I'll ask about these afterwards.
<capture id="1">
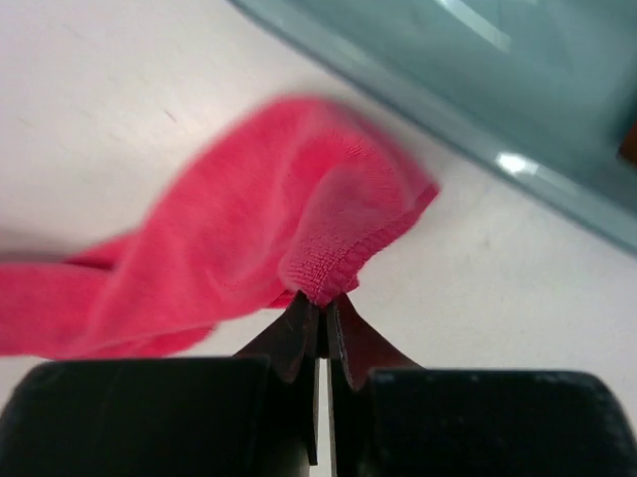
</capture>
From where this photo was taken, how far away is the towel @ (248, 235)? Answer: 23 centimeters.
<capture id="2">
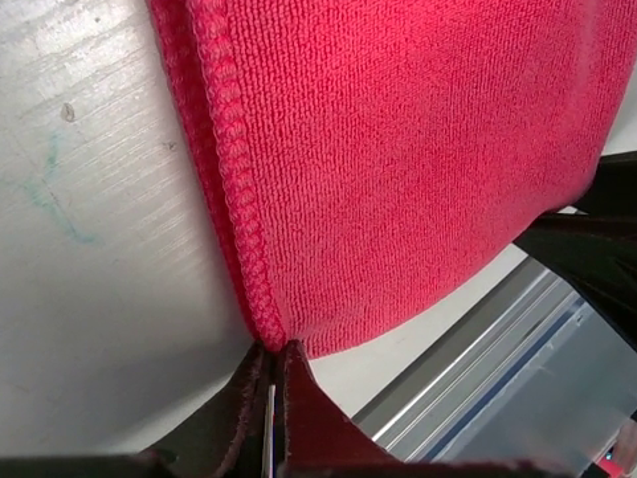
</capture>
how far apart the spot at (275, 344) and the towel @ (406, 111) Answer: 7 centimeters.
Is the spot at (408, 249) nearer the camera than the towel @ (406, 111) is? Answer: No.
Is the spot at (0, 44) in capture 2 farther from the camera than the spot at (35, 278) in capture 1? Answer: No.
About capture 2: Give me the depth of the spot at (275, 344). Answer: 14 centimeters.
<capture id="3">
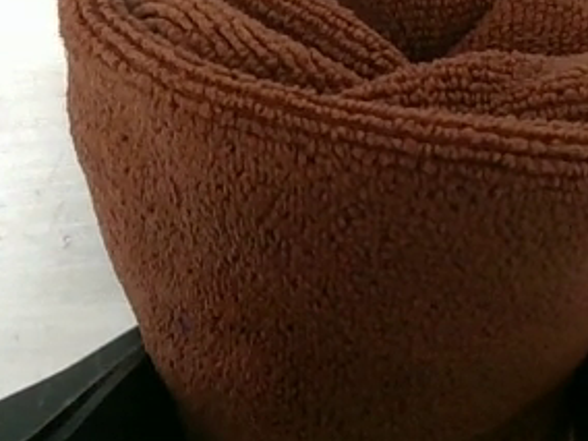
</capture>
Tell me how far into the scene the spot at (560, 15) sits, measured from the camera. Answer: 11 centimeters.
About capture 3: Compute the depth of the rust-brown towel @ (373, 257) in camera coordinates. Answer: 9 centimeters.
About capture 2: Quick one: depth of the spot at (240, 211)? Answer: 11 centimeters.
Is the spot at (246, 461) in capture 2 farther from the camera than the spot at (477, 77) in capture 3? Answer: No.
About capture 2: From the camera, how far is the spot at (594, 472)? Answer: 73 centimeters.
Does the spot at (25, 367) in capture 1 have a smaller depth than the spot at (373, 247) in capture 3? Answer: No.
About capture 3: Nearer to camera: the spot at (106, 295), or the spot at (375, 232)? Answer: The spot at (375, 232).
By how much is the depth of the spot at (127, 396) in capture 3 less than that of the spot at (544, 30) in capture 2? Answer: 4 centimeters.
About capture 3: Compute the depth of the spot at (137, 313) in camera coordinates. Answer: 12 centimeters.
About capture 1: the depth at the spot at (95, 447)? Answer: 3 centimeters.
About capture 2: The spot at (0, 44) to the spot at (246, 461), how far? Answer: 7 centimeters.
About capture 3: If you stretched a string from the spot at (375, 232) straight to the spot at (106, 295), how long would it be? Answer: 10 centimeters.
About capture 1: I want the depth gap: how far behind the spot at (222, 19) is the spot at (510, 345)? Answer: 4 centimeters.
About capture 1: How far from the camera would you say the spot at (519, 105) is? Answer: 20 centimeters.
